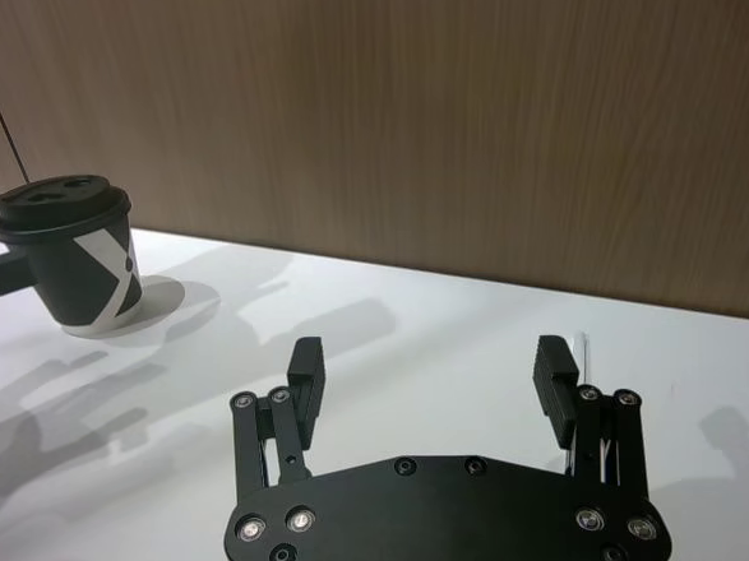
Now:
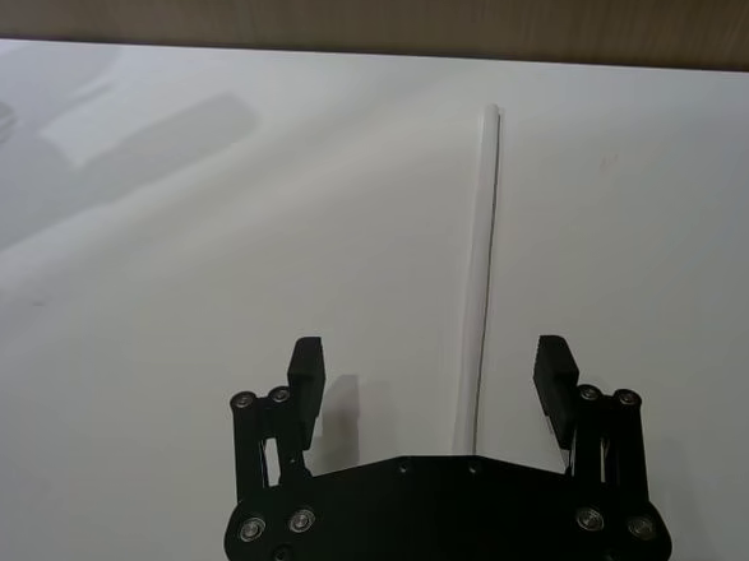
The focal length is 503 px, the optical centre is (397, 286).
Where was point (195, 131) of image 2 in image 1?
[349, 325]
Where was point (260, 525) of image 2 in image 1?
on the gripper
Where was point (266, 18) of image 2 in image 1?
[407, 247]
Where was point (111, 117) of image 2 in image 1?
[287, 307]
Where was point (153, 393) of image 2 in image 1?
hidden
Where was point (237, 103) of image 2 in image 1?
[380, 307]
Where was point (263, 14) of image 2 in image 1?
[406, 245]
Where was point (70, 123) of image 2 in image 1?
[258, 308]
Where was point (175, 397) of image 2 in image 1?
hidden
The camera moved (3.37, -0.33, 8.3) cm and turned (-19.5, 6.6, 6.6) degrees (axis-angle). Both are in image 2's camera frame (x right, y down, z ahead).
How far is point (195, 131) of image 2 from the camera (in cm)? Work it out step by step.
Match in image 1: (349, 325)
Lens distortion: small
Without the rotation = (349, 325) rotated by (19.5, -6.6, -6.6) degrees = (282, 159)
Disparity in x = 282 - 195 = 87 px
Pixels from centre = 282 - 397 = -115 px
Depth = (focal length * move right - pixels from centre * move ahead) / disparity = (503 * 3.37 - (-115) * 8.3) / 87 = (1695.11 - (-954.5)) / 87 = 2649.61 / 87 = 30.5 cm
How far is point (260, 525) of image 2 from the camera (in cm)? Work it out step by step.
Match in image 1: it moves with the camera, so can't triangulate
Depth by eye ~ 11.0 cm
